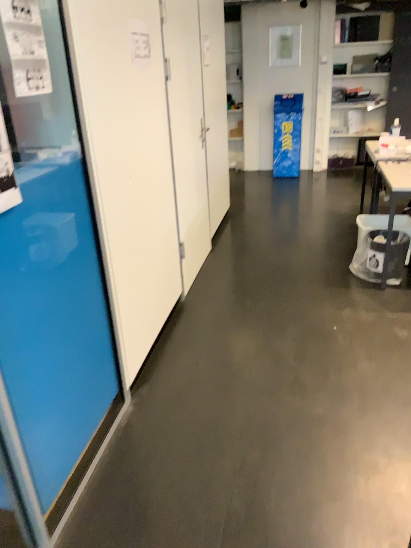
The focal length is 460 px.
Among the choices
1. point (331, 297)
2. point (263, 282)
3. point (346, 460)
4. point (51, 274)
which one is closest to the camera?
point (51, 274)

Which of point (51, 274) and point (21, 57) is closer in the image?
point (21, 57)

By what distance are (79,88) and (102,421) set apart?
1.44 m

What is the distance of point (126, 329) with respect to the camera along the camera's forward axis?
2182 millimetres

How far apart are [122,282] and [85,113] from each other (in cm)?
75

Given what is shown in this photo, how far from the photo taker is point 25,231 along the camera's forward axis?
144 centimetres

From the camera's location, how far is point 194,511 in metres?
1.69

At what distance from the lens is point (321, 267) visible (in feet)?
11.8

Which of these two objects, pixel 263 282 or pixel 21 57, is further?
pixel 263 282

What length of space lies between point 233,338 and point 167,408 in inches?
27.3

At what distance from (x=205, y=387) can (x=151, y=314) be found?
0.55 metres

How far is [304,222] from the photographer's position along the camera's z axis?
4605mm

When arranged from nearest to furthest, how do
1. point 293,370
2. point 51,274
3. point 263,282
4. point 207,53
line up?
point 51,274, point 293,370, point 263,282, point 207,53

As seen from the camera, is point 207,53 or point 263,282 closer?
point 263,282

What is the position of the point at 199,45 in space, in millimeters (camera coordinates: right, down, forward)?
(-42, -1682, 3459)

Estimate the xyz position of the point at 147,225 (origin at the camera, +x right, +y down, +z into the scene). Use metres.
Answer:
(-0.31, -0.23, 2.48)

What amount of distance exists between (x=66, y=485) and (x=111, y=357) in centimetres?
58

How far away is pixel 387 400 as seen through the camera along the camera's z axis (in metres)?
2.17

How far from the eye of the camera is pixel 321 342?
2.65 metres

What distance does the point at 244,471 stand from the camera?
6.04 ft

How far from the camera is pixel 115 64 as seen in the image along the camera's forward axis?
195 cm

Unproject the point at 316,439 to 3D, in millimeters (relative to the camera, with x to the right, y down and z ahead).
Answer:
(485, 739, 1983)

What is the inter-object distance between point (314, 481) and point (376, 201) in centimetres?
253
